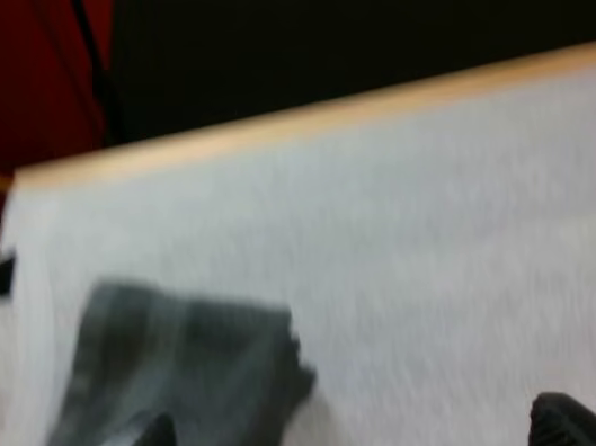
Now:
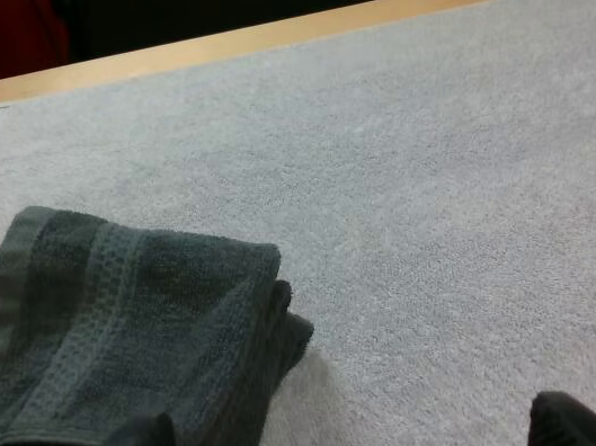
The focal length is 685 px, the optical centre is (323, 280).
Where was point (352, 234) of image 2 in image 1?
[350, 299]
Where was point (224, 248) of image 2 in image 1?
[251, 313]
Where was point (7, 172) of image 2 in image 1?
[68, 246]
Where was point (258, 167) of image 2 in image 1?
[274, 242]
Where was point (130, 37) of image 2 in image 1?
[159, 117]
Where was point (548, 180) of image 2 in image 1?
[508, 256]
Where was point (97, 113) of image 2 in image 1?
[141, 195]
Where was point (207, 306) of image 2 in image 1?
[238, 358]
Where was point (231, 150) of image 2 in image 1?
[252, 228]
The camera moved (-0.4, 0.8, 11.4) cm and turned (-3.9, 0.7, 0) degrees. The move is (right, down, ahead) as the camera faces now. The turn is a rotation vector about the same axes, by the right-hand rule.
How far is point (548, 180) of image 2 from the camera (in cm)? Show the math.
In image 1: (508, 256)
Lens distortion: small
Corrected for the turn = (508, 256) rotated by (3.9, -0.7, 0) degrees = (500, 209)
Parallax in x = 500 − 548 = -48 px
Pixels from centre = 500 − 323 = 177 px
Depth = (focal length × move right − pixels from centre × move ahead) ÷ parallax = (685 × (-0.4) − 177 × 11.4) ÷ (-48) = (-274 − 2017.8) ÷ (-48) = -2291.8 ÷ (-48) = 47.7 cm
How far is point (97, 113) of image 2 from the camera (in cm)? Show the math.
In image 1: (141, 195)
Lens distortion: small
Corrected for the turn = (141, 195) rotated by (3.9, -0.7, 0) degrees = (130, 147)
Parallax in y = 147 − 113 = 34 px
Pixels from centre = 147 − 280 = -133 px
Depth = (focal length × move down − pixels from centre × move ahead) ÷ parallax = (685 × 0.8 − (-133) × 11.4) ÷ 34 = (548 − (-1516.2)) ÷ 34 = 2064.2 ÷ 34 = 60.7 cm
